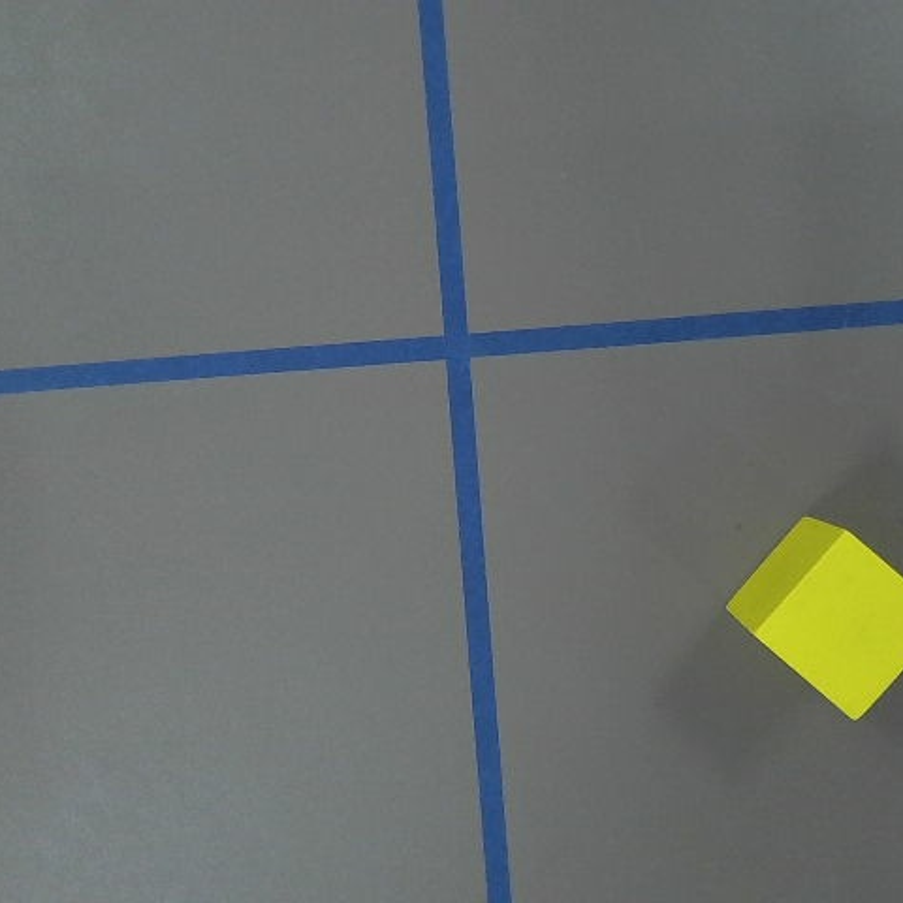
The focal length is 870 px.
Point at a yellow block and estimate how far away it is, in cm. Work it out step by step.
Pixel: (838, 619)
Opposite edges: (791, 666), (882, 559)
Size in the image = √((882 - 791)² + (666 - 559)²) = 140 px
Actual size ≈ 5.1 cm
Distance = focal length · actual size / size in the image = 870 · 5.1 / 140 = 31.7 cm
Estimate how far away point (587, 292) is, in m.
0.362
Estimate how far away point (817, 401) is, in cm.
36.1
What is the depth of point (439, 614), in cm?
36.8
